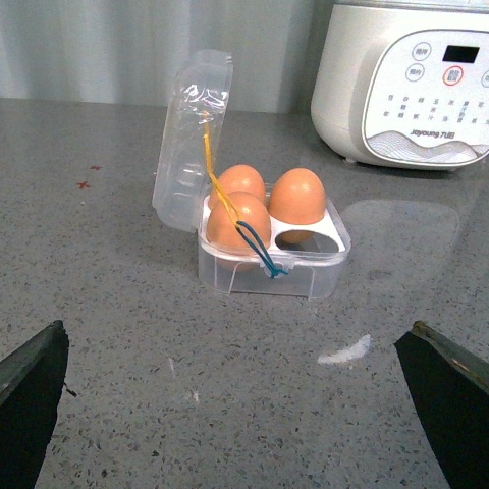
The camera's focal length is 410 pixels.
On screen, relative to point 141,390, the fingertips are higher.
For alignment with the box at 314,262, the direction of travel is right.
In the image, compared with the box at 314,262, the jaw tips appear lower.
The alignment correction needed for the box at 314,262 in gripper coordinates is 6.4cm to the right and 6.3cm down.
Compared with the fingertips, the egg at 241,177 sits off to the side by 2.4cm to the right.
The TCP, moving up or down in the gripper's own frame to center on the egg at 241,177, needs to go 3.1cm down.
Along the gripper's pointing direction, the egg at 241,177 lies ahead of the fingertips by 20.0cm.
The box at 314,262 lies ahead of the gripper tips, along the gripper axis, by 13.7cm.
